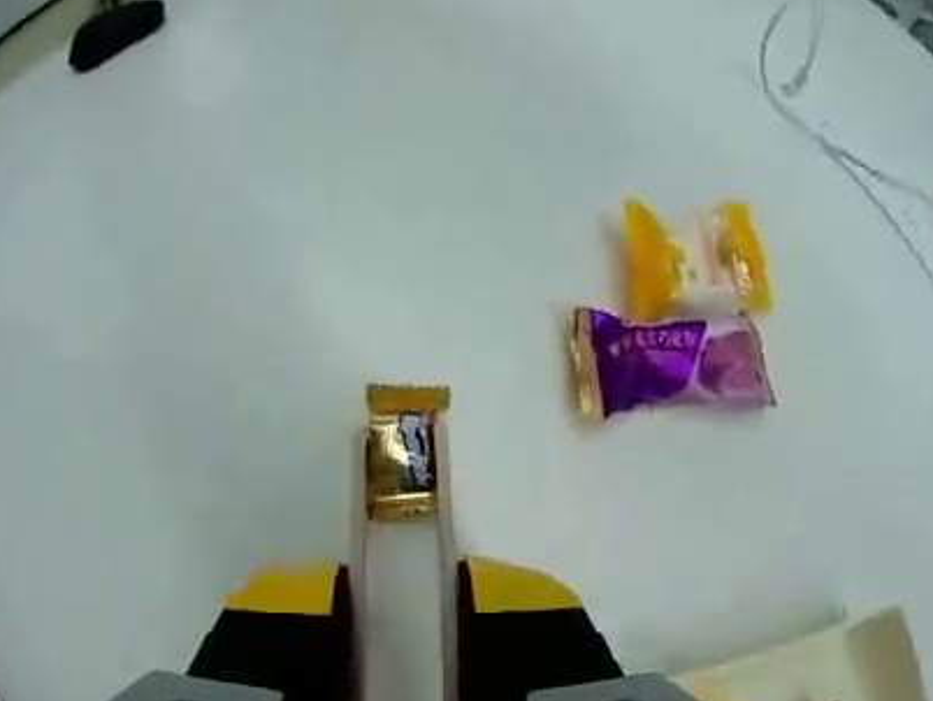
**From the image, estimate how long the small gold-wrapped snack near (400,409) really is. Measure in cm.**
4.2 cm

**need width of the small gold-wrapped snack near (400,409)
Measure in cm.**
2.2 cm

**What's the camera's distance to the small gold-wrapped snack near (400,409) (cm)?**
15.6 cm

